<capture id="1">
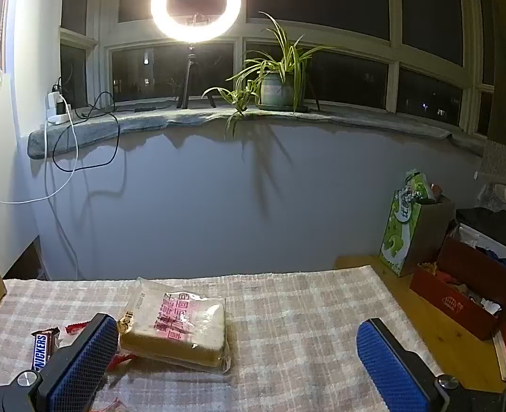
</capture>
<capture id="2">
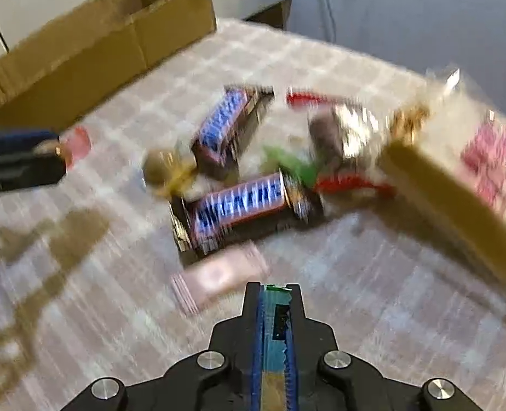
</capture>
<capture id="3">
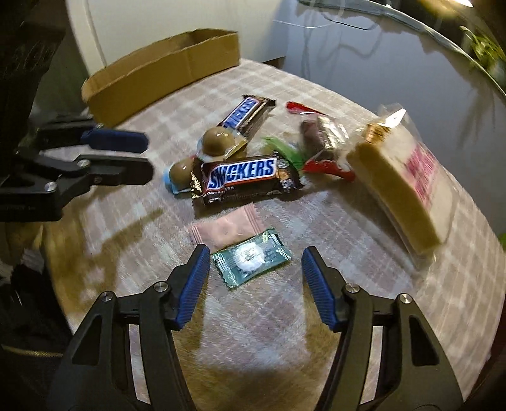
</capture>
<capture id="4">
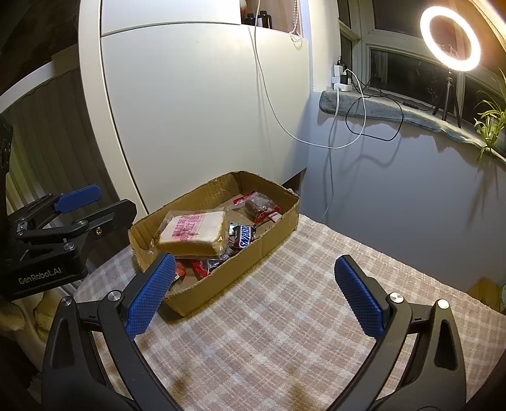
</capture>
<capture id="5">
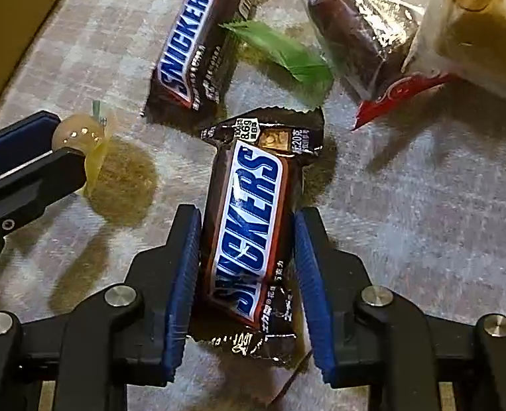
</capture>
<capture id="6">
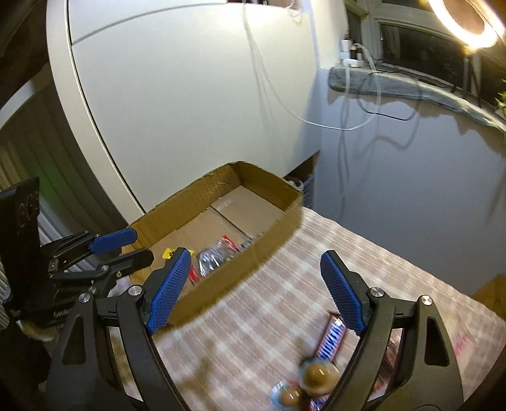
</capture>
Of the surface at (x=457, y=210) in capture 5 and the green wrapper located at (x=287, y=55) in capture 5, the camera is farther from the green wrapper located at (x=287, y=55) in capture 5.
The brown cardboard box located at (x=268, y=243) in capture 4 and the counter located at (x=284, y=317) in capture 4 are 11.1 cm apart.
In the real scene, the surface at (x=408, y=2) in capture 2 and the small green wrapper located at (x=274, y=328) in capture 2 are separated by 68.0 cm, point to point.
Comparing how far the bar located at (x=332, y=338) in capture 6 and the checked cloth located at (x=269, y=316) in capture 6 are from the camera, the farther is the checked cloth.
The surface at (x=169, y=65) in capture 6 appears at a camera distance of 25.3 cm.
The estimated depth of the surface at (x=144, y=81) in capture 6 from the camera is 23.9 cm.
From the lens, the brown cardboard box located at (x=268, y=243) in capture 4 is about 28.8 cm away.
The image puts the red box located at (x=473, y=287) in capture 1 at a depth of 61.2 cm.
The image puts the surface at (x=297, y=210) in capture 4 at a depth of 31.2 cm.
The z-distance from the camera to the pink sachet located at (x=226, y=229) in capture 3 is 13.0 cm.
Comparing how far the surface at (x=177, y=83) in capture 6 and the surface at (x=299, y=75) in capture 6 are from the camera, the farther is the surface at (x=299, y=75) in capture 6.
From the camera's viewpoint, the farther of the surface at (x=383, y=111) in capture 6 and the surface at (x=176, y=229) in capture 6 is the surface at (x=383, y=111) in capture 6.
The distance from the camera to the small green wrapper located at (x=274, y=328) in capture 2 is 10.9 cm.
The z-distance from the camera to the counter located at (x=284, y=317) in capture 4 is 22.2 cm.
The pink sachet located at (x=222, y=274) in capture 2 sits 16.8 cm from the camera.
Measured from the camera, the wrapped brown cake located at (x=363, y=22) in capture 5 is 11.5 cm away.
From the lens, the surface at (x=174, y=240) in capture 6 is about 31.3 cm away.
